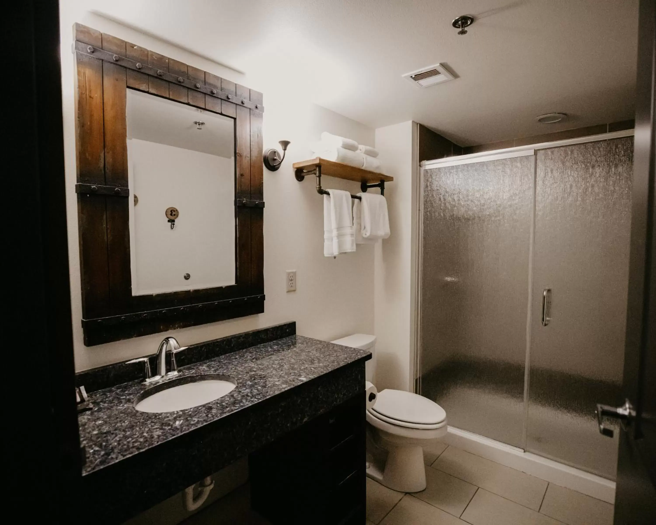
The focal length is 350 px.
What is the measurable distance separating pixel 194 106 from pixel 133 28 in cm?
34

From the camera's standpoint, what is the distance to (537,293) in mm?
2191

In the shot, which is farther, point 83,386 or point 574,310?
point 574,310

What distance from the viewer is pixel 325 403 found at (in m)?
1.44

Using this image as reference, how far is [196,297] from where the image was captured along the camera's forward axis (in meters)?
1.59

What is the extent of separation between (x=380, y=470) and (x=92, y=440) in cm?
175

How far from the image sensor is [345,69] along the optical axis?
1731 millimetres

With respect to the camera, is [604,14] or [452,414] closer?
[604,14]

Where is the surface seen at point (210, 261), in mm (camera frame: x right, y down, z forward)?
(-561, -7, 1646)

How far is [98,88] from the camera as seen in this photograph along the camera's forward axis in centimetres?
128

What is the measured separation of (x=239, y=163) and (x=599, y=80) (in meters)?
1.95

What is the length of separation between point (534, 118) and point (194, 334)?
2.59 metres

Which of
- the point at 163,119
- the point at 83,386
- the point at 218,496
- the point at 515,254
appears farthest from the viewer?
the point at 515,254

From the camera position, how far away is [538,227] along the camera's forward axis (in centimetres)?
218

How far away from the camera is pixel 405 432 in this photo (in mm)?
1876

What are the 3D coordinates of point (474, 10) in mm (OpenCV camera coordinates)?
(545, -938, 1288)

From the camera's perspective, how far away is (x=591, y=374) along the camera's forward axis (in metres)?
2.03

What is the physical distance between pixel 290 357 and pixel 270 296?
1.42 ft

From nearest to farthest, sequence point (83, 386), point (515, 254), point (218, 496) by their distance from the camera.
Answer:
point (83, 386), point (218, 496), point (515, 254)

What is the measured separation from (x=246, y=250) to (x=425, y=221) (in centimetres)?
146

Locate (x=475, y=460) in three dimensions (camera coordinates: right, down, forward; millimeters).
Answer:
(978, 1311, 2293)

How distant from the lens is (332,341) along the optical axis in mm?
2318
